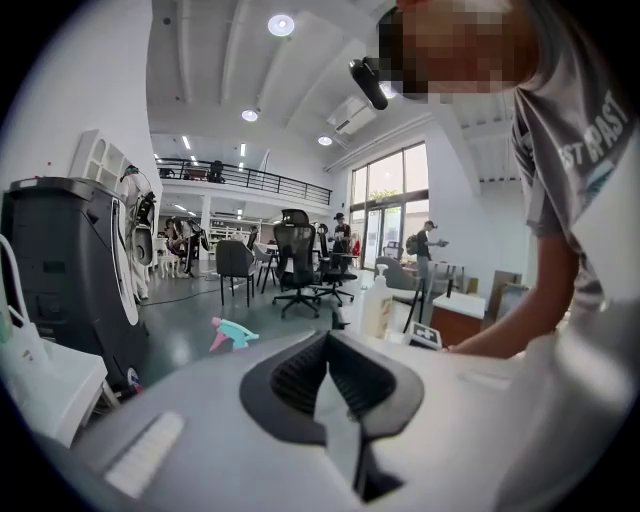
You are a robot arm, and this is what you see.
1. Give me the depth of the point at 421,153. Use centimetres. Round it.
About 365 cm
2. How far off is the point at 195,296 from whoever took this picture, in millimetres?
About 1716 mm
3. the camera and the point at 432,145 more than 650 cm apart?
Nope
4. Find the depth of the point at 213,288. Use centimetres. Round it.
About 214 cm
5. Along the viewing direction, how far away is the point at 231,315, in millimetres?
About 1458 mm
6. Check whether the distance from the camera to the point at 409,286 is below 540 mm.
Nope
